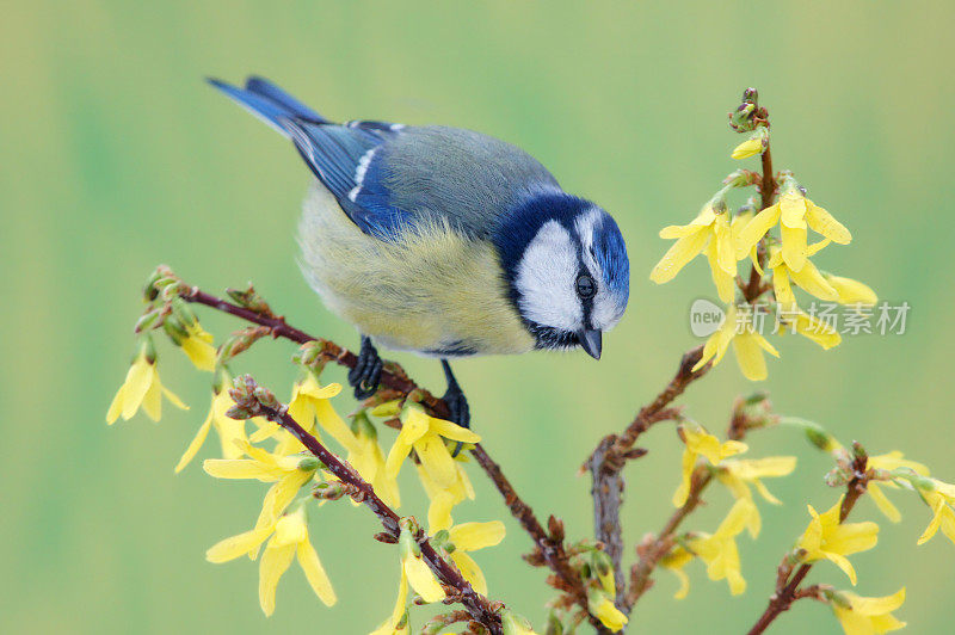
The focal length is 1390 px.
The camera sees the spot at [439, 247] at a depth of 14.6 in.
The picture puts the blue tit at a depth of 14.6 in.
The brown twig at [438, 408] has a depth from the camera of 12.3 in.
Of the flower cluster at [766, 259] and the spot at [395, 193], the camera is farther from the spot at [395, 193].
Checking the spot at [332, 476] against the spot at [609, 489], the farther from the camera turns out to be the spot at [609, 489].
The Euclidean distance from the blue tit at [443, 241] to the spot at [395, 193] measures 1.1 in.
